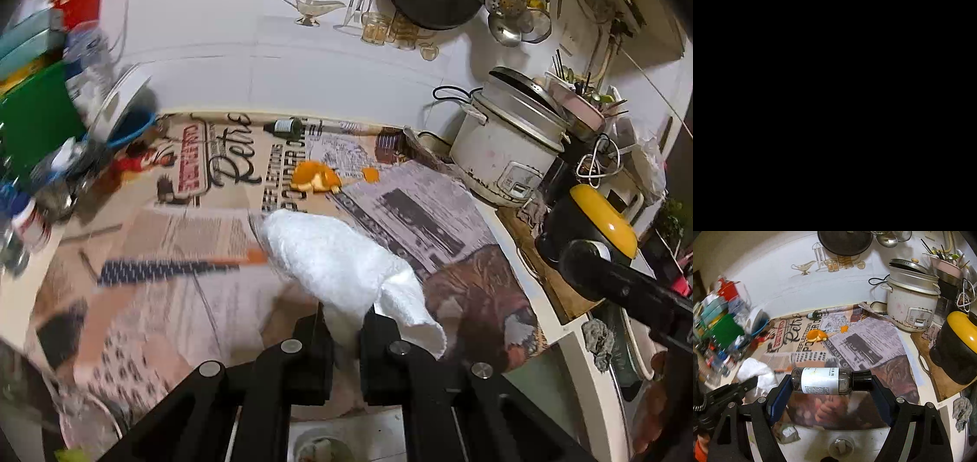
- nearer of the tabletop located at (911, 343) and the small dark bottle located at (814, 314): The tabletop
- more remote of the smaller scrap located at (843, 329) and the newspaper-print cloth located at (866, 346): The smaller scrap
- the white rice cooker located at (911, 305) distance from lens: 33.9 centimetres
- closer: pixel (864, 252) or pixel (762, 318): Pixel (864, 252)
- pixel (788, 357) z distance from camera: 44.7 centimetres
